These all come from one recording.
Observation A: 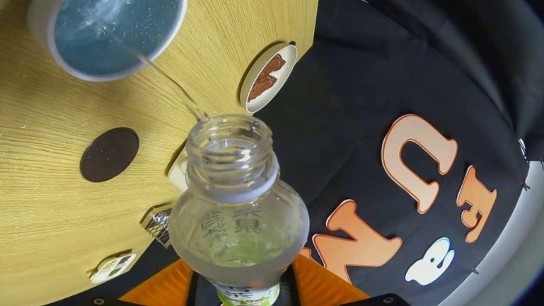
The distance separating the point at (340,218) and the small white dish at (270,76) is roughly 0.518 metres.
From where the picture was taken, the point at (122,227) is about 0.477 metres away.
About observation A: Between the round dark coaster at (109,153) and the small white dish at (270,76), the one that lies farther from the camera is the small white dish.
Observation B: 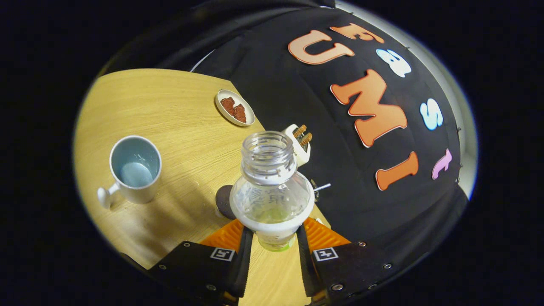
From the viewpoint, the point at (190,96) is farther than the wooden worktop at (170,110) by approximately 0.097 metres.
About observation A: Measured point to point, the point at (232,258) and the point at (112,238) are 0.578 metres apart.
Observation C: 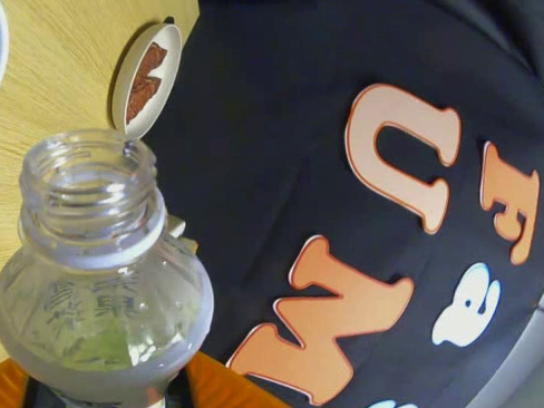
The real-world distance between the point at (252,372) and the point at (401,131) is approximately 0.675 metres.
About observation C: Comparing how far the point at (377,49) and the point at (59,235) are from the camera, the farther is the point at (377,49).
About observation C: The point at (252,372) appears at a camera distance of 0.697 metres.
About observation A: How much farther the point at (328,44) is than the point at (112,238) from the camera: 0.319 metres.
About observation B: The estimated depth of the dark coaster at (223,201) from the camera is 0.300 metres.
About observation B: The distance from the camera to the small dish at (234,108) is 0.570 metres.
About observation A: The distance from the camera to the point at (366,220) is 0.665 metres.
